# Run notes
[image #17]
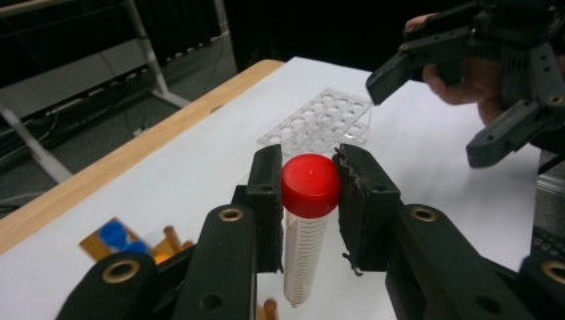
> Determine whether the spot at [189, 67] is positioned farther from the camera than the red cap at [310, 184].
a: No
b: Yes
b
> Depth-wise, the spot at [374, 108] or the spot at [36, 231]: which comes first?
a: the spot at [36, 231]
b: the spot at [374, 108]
a
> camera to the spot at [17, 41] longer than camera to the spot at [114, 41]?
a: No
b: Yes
a
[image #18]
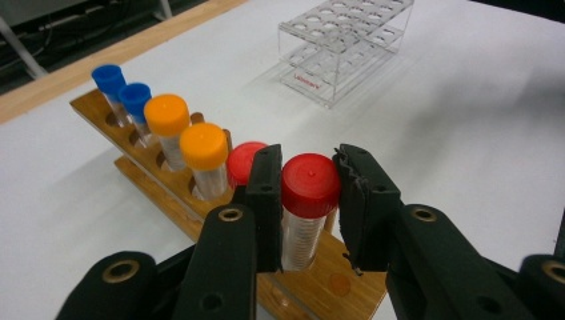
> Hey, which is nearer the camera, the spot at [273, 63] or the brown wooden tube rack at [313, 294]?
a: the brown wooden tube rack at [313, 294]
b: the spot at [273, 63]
a
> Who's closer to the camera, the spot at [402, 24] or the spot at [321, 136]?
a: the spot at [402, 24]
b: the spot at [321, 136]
b
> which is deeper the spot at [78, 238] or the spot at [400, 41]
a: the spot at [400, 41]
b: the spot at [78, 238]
a
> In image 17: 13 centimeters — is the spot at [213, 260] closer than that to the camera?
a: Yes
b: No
a
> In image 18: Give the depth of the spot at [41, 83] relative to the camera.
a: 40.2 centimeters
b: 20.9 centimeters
a
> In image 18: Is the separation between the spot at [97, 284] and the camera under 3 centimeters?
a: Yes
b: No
b
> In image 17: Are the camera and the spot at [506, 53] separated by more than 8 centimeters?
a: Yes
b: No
a
